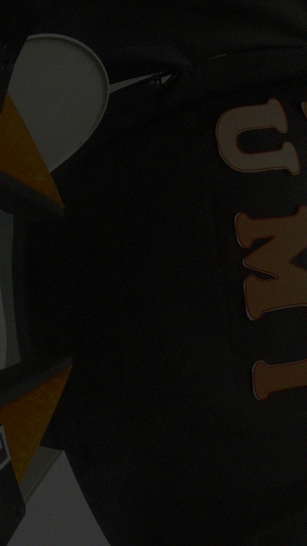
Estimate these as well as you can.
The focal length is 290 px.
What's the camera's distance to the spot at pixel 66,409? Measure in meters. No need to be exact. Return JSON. {"value_m": 1.22}
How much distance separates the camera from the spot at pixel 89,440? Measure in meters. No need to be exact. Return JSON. {"value_m": 1.17}
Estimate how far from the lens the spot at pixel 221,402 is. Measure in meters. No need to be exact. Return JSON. {"value_m": 1.02}
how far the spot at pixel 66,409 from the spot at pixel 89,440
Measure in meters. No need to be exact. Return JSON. {"value_m": 0.19}
